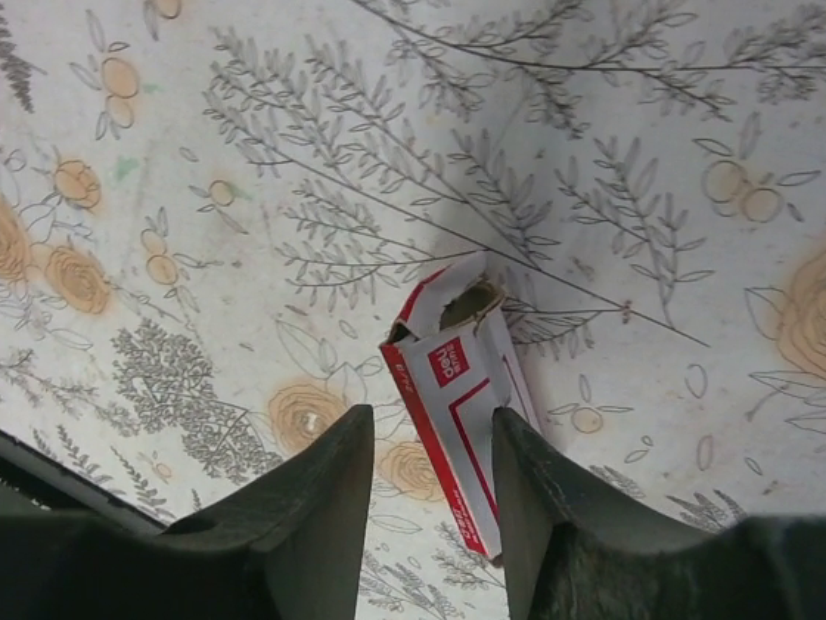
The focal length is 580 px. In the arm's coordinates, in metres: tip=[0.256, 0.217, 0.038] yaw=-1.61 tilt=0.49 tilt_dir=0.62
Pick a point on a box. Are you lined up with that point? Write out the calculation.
Box: pixel (447, 350)
Where the gripper would land: (431, 418)
Gap right in the picture ≈ 0.002 m
Gap up in the picture ≈ 0.018 m
Picture right, in the arm's axes = (cos(yaw), sin(yaw)) = (cos(-1.61), sin(-1.61)) = (-0.039, -0.999)
Picture up, in the arm's axes = (-sin(yaw), cos(yaw)) = (0.999, -0.039)
Move = gap right × picture right + gap up × picture up = 0.002 × (-0.039, -0.999) + 0.018 × (0.999, -0.039) = (0.018, -0.003) m
Goal = tip + move = (0.256, 0.217) + (0.018, -0.003) = (0.274, 0.214) m
Length of the move = √(0.018² + (-0.003)²) = 0.018 m
Lined up (within 0.02 m)? 0.018 < 0.02, so yes
